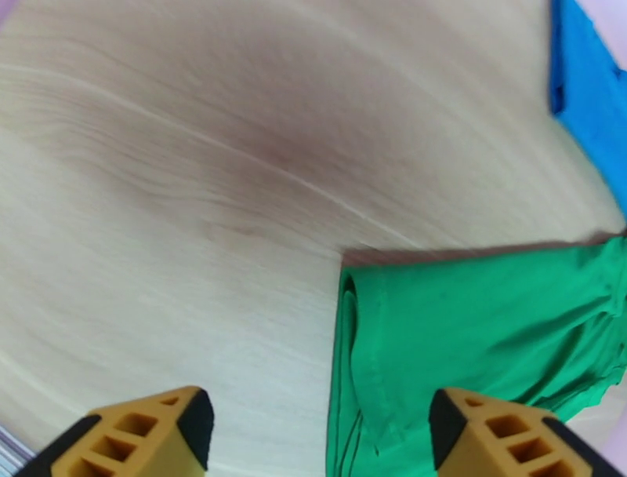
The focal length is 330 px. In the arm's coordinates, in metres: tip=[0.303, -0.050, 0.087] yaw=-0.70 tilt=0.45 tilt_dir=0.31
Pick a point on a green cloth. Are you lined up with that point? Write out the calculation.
Green cloth: pixel (527, 326)
Spot straight below the gripper: (282, 323)
Offset right in the picture ≈ 0.186 m
Offset up in the picture ≈ -0.027 m
Picture right, in the arm's axes = (cos(yaw), sin(yaw)) = (cos(-0.70), sin(-0.70)) = (0.765, -0.644)
Picture up, in the arm's axes = (-sin(yaw), cos(yaw)) = (0.644, 0.765)
Move = offset right × picture right + offset up × picture up = 0.186 × (0.765, -0.644) + (-0.027) × (0.644, 0.765) = (0.125, -0.140) m
New position = tip + move = (0.303, -0.050) + (0.125, -0.140) = (0.428, -0.190) m
Length of the move = √(0.125² + (-0.140)²) = 0.188 m
Lined up (within 0.02 m)? 0.188 ≥ 0.02, so no
